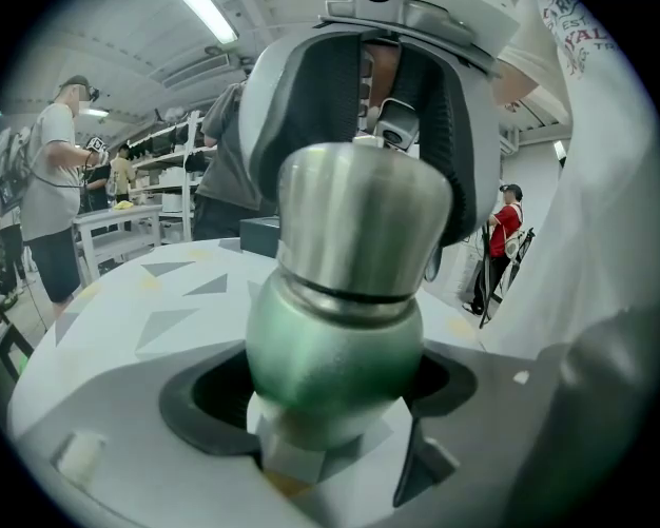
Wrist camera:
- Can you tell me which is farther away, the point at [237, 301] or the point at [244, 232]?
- The point at [244, 232]
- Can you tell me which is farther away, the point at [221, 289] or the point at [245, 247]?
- The point at [245, 247]
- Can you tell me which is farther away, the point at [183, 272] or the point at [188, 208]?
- The point at [188, 208]
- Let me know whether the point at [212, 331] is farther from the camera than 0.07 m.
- Yes
